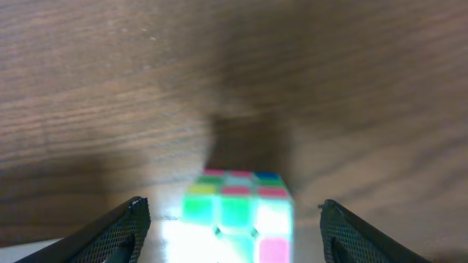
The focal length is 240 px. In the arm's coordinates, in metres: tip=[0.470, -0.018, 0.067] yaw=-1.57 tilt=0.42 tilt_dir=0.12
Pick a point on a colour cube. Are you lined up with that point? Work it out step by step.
Colour cube: pixel (238, 207)
Where the gripper would land: (234, 199)
Error right in the picture ≈ 0.002 m
Error up in the picture ≈ -0.004 m
Picture right, in the arm's axes = (cos(yaw), sin(yaw)) = (cos(-1.57), sin(-1.57)) = (0.001, -1.000)
Picture up, in the arm's axes = (-sin(yaw), cos(yaw)) = (1.000, 0.001)
Move = error right × picture right + error up × picture up = 0.002 × (0.001, -1.000) + (-0.004) × (1.000, 0.001) = (-0.004, -0.002) m
Target = tip + move = (0.470, -0.018) + (-0.004, -0.002) = (0.466, -0.020) m
Distance to move = √((-0.004)² + (-0.002)²) = 0.004 m
Lined up (within 0.02 m)? 0.004 < 0.02, so yes
